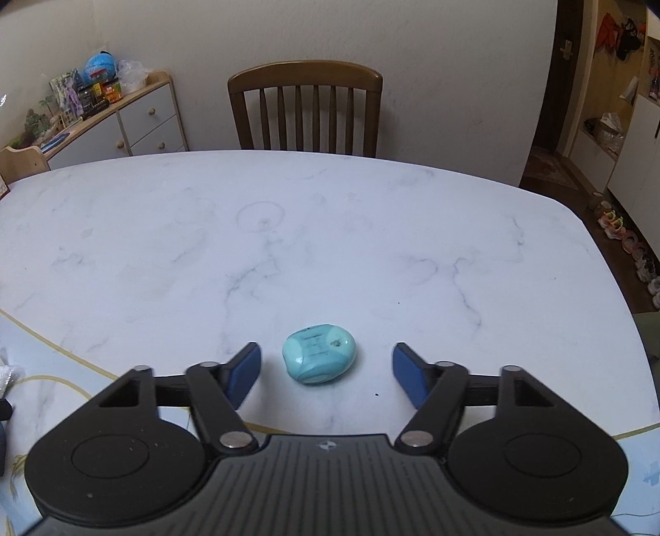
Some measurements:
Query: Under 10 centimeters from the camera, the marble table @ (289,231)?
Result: no
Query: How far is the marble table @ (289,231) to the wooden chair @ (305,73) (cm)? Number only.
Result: 73.9
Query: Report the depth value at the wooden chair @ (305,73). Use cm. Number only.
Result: 74.6
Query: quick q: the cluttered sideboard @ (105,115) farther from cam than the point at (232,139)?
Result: no
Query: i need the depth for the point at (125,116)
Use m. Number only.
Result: 0.668
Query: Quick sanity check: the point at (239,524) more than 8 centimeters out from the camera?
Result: no
